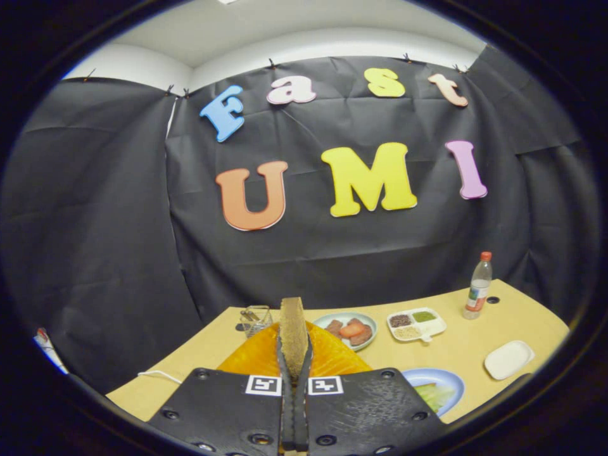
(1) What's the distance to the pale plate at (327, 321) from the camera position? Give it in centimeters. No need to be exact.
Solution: I'd say 58 cm.
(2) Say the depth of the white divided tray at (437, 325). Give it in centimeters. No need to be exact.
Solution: Depth: 42 cm.
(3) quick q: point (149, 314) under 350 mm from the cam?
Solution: No.
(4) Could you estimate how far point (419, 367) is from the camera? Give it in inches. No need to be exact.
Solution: Somewhere near 11 in.
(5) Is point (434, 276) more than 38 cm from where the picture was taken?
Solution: Yes.
